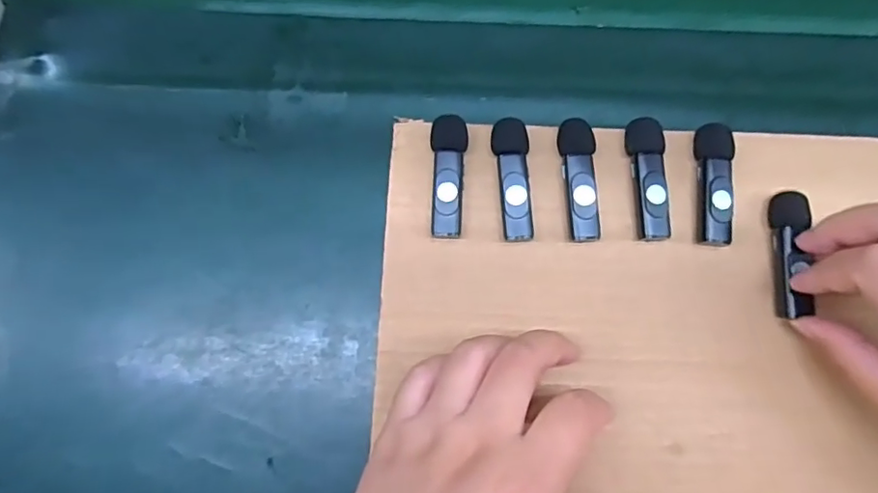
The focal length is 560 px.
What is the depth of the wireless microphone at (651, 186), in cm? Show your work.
Edge pixels: (642, 117), (652, 241)
True size across the line of sight ≈ 6.6 cm
Size in pixels = √((652 - 642)² + (241 - 117)²) = 124 px
Depth = focal length · true size / size in pixels = 560 · 6.6 / 124 = 29.8 cm
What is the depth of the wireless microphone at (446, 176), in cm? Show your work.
Edge pixels: (448, 115), (448, 238)
True size across the line of sight ≈ 6.5 cm
Size in pixels = 238 - 115 = 123 px
Depth = focal length · true size / size in pixels = 560 · 6.5 / 123 = 29.6 cm
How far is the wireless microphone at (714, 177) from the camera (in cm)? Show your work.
Edge pixels: (714, 123), (714, 245)
True size across the line of sight ≈ 6.5 cm
Size in pixels = 245 - 123 = 122 px
Depth = focal length · true size / size in pixels = 560 · 6.5 / 122 = 29.8 cm
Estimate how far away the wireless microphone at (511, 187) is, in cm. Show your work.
Edge pixels: (507, 117), (519, 241)
True size across the line of sight ≈ 6.6 cm
Size in pixels = √((519 - 507)² + (241 - 117)²) = 125 px
Depth = focal length · true size / size in pixels = 560 · 6.6 / 125 = 29.6 cm
